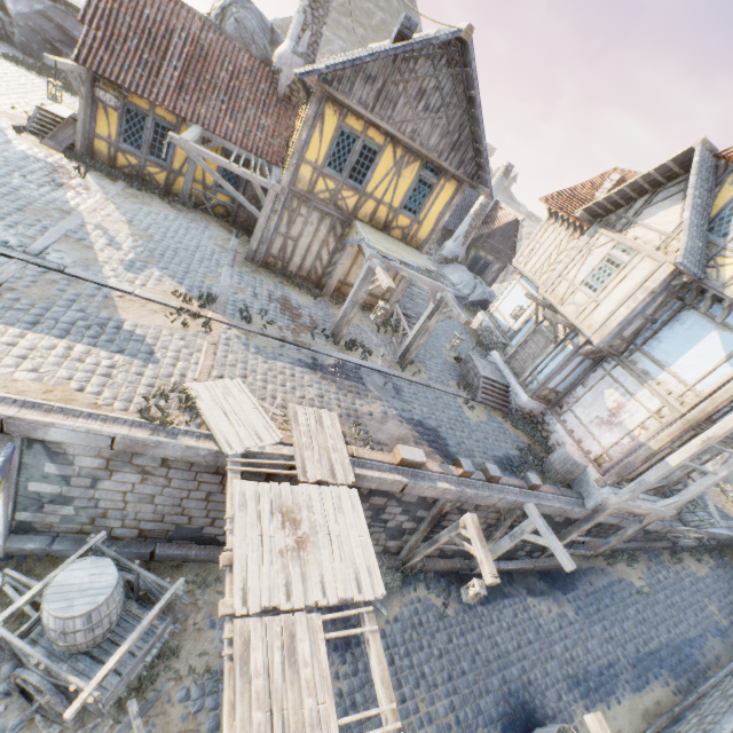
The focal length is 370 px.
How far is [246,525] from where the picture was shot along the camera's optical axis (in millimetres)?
5809

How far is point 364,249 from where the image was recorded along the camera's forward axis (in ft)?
38.1

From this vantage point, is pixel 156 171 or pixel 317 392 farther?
pixel 156 171

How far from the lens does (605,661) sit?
36.8 ft

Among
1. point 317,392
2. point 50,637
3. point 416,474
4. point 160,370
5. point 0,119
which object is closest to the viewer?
point 50,637

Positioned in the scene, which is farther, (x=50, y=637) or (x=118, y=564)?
(x=118, y=564)

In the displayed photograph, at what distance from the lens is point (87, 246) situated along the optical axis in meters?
9.54

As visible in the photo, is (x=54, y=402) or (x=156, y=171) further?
(x=156, y=171)

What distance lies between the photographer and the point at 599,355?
13.1 metres

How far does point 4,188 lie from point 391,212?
1108 centimetres

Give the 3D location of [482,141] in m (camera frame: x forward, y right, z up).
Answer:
(11.46, 3.64, 7.04)

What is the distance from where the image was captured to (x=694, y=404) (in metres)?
10.3

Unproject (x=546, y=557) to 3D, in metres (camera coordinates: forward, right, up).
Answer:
(13.08, 6.44, -6.80)

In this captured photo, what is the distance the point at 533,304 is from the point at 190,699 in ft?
59.8

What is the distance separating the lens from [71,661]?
569 cm

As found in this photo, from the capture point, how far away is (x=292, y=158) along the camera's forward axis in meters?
11.6

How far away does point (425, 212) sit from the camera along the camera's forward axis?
44.2ft

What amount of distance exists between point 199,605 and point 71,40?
2862cm

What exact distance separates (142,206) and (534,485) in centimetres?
1564

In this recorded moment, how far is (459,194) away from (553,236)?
663 cm

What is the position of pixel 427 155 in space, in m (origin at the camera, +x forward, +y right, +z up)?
(11.98, 2.00, 6.91)

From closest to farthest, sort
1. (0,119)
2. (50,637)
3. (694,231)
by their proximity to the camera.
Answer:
(50,637), (694,231), (0,119)

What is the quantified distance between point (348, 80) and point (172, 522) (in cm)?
1228
